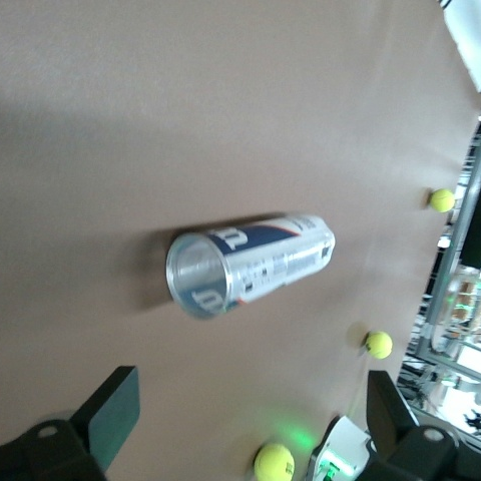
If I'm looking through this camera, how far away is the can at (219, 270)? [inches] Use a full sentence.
Measured from the camera, the can at (219, 270) is 13.0 inches away.
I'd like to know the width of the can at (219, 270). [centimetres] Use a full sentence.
The can at (219, 270) measures 7.1 centimetres across.
